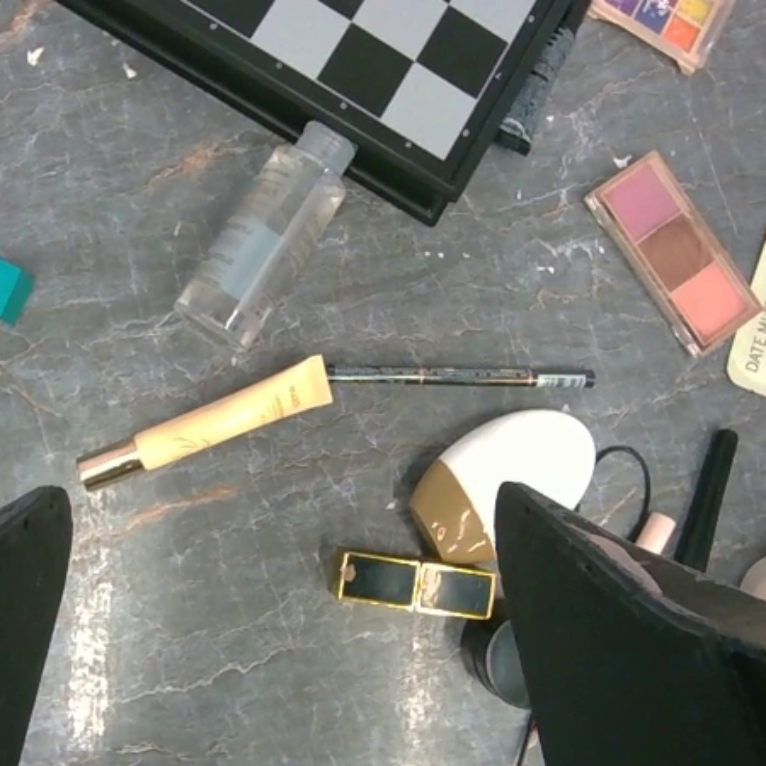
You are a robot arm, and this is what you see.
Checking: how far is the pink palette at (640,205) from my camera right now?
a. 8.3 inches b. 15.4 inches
b. 15.4 inches
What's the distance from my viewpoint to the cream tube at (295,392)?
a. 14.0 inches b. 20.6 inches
a. 14.0 inches
